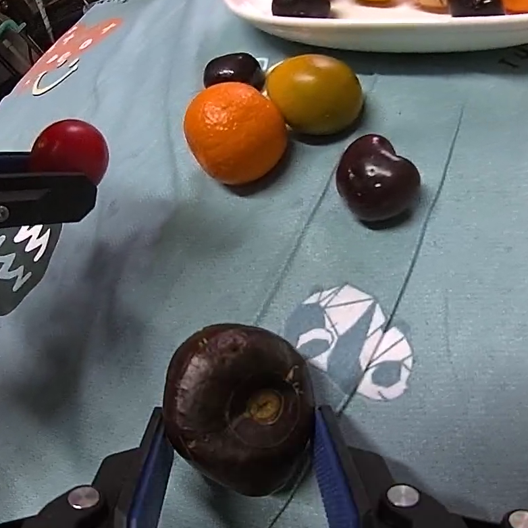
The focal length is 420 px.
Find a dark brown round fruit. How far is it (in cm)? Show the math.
Pixel: (239, 410)
Endpoints: (226, 488), (253, 326)
Apparent size = sqrt((253 - 226)^2 + (488 - 326)^2) = 164 px
True size: about 4.5 cm
Depth = focal length * true size / apparent size = 420 * 4.5 / 164 = 11.5 cm
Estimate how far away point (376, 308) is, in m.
0.135
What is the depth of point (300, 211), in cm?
16.2
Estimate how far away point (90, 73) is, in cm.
31.5
